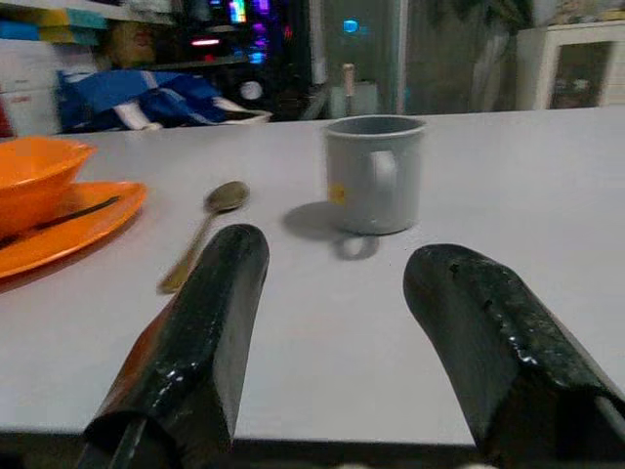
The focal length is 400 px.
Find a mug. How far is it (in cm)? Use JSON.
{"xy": [374, 170], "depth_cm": 28.1}
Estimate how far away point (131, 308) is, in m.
0.239
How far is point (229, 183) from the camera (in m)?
0.410
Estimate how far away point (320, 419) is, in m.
0.158
